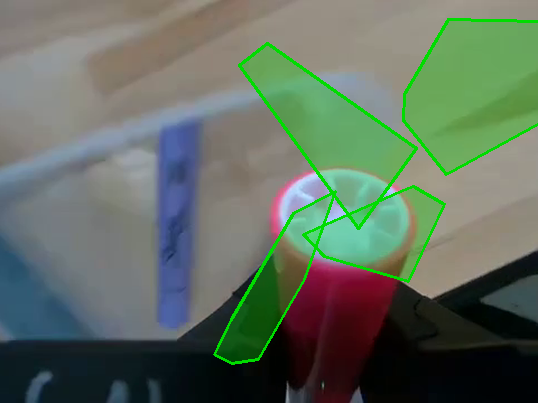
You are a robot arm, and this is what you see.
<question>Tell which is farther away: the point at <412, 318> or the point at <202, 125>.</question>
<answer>the point at <202, 125></answer>
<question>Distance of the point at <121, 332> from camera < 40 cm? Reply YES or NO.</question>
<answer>YES</answer>
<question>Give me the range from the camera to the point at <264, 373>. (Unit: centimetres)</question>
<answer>4.6 cm</answer>
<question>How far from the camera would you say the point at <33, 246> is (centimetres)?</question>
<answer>19.9 cm</answer>
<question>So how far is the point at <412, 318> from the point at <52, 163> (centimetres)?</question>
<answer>18.1 cm</answer>
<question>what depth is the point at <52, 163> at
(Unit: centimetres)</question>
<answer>18.2 cm</answer>
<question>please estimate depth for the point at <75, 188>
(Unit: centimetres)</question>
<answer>18.8 cm</answer>
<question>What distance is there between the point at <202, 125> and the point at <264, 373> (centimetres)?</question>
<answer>15.3 cm</answer>
